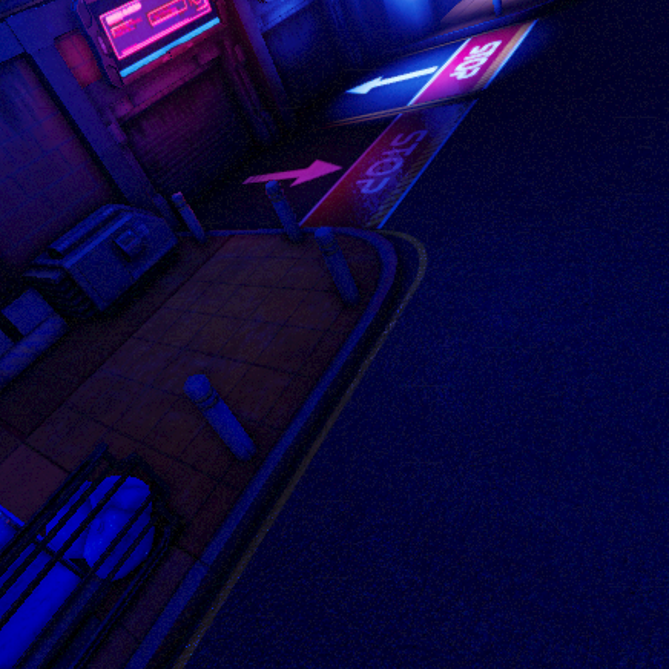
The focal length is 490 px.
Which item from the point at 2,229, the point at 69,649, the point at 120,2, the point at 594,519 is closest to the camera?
the point at 594,519

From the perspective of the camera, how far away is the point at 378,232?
25.0 ft

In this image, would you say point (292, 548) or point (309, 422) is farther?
point (309, 422)

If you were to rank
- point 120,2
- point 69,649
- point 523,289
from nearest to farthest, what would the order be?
point 69,649 < point 523,289 < point 120,2

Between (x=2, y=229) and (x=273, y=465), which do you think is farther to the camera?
(x=2, y=229)

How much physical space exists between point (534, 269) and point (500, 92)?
6010 mm

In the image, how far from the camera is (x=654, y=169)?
631cm

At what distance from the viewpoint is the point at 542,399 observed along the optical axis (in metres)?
4.51

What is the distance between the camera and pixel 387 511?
4247 mm

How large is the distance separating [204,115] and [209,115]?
0.50 feet

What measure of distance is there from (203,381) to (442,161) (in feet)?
20.7

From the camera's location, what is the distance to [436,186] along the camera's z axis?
26.3ft

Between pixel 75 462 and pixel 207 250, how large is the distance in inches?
177

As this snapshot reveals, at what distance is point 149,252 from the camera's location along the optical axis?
8640 mm

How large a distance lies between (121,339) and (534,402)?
6037 mm

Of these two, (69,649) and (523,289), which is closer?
(69,649)

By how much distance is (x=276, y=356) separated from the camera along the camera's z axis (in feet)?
19.4

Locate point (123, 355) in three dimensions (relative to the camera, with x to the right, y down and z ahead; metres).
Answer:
(-3.23, 0.29, 7.26)

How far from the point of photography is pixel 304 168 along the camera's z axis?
10901 millimetres

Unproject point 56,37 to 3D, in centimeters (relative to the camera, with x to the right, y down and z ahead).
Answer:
(-507, -541, 808)

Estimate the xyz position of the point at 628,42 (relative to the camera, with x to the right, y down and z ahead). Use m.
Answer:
(5.58, -5.64, 9.46)

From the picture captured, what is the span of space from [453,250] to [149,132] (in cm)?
796

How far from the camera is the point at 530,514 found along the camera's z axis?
152 inches
